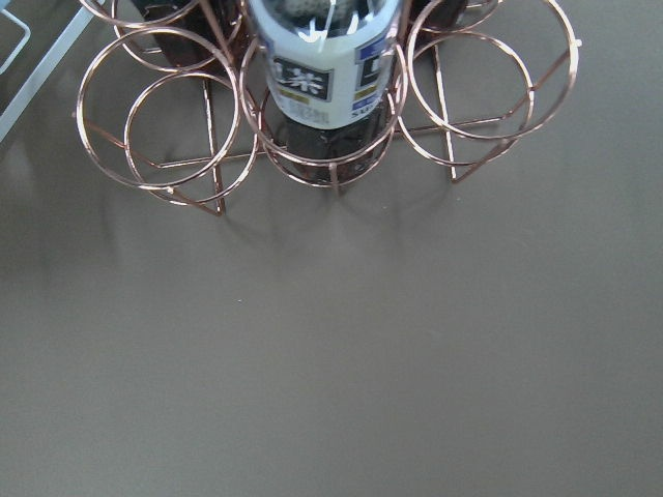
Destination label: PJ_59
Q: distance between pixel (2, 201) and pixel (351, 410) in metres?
0.33 m

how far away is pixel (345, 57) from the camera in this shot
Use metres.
0.21 m

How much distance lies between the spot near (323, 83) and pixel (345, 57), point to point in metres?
0.02 m

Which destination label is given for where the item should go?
PJ_59

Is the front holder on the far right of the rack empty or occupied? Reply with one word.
Empty

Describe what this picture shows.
A copper-toned wire rack with round holders stands on a plain grey surface, with a labelled container in its middle front holder and dark objects behind.

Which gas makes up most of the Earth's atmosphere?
Nitrogen

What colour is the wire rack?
The wire rack is a coppery rose-gold colour.

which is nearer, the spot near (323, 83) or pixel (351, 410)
The spot near (323, 83)

